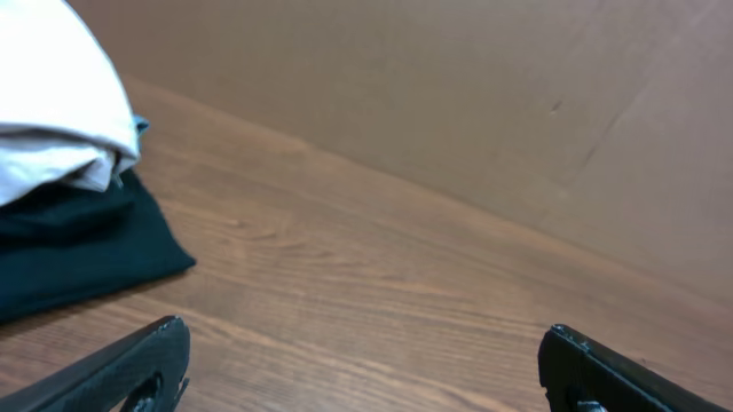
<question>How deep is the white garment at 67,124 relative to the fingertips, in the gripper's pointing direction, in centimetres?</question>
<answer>14.3</answer>
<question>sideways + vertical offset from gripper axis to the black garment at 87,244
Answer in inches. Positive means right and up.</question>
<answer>[-7.4, -2.3]</answer>
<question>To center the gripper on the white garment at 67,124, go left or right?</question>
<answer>left</answer>
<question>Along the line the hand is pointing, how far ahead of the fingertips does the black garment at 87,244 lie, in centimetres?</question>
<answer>13.9</answer>
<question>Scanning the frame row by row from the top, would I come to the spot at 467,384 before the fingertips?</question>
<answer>no</answer>
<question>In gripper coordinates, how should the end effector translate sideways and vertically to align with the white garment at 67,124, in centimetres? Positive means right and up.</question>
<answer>[-17.6, 2.1]</answer>
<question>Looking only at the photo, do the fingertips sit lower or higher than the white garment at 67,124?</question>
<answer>lower</answer>
